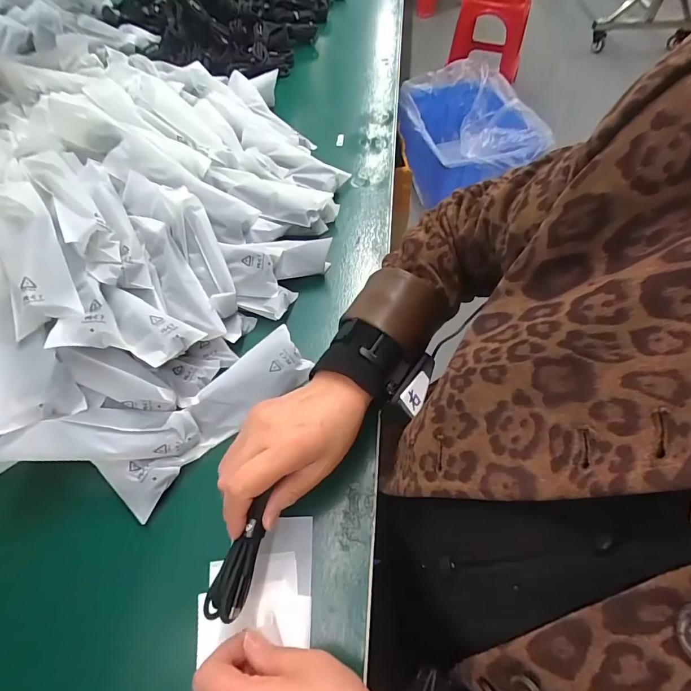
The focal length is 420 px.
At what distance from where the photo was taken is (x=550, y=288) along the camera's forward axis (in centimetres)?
23.2

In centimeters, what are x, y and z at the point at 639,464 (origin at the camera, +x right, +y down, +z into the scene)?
(11.4, 4.6, 16.1)

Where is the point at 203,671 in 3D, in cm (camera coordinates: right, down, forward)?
(-8.7, 19.9, 25.3)

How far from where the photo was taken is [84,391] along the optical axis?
0.37 metres

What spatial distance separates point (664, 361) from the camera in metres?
0.17

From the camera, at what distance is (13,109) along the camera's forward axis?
0.47 meters

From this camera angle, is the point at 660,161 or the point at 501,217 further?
the point at 501,217

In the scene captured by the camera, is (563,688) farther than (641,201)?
No

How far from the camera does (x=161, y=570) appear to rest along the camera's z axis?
376 millimetres

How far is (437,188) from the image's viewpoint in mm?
1561

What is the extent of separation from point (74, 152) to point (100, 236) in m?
0.14

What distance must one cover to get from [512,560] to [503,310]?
5.46 inches

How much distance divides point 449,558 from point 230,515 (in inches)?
5.61

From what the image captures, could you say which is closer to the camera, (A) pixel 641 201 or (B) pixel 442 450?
(A) pixel 641 201

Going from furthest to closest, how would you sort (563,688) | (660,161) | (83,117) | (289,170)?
1. (289,170)
2. (83,117)
3. (660,161)
4. (563,688)

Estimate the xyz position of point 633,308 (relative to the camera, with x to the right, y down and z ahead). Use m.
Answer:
(0.124, -0.016, 0.179)

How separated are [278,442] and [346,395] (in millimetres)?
67

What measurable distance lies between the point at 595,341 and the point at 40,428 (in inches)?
15.61

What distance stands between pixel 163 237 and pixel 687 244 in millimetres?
419

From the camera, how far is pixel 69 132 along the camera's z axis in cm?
42.7

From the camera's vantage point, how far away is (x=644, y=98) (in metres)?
0.19

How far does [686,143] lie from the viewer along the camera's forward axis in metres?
0.18

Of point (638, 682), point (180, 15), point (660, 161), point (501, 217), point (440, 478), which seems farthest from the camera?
point (180, 15)
